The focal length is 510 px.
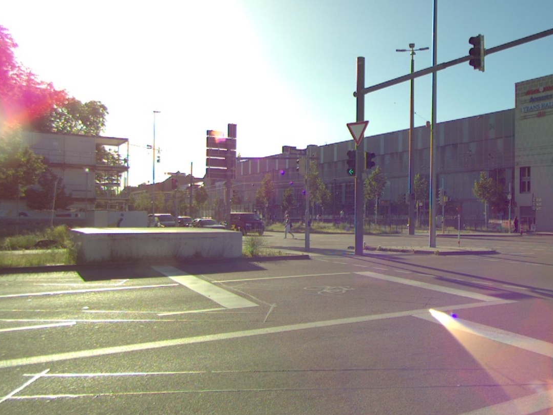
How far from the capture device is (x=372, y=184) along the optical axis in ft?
147

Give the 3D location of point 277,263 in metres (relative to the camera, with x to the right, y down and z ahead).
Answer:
(0.04, 1.30, 12.40)

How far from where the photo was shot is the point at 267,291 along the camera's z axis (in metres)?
8.56

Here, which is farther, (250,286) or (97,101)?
(97,101)

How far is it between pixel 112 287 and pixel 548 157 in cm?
7032

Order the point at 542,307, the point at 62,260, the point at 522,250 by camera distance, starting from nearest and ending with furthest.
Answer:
the point at 542,307 < the point at 62,260 < the point at 522,250

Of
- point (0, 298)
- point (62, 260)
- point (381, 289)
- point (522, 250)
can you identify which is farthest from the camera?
point (522, 250)

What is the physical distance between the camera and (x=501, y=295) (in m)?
8.24

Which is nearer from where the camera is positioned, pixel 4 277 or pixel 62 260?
pixel 4 277

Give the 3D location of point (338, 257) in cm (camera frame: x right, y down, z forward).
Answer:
(170, 132, 1369)

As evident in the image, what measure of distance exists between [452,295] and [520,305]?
1.18 metres

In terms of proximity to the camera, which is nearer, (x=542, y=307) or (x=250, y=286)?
(x=542, y=307)

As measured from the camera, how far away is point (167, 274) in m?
10.6

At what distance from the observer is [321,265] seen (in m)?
12.1

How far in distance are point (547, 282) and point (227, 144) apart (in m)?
25.8

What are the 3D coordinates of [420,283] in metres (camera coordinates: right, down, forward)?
(2.79, 1.40, 9.50)

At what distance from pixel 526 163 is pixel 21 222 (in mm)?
65112

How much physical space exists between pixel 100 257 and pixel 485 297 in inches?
342

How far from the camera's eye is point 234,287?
8.93m

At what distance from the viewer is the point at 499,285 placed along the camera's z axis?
929cm

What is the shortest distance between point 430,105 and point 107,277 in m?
14.0

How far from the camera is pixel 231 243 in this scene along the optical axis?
13904 millimetres

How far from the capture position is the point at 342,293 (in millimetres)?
8473
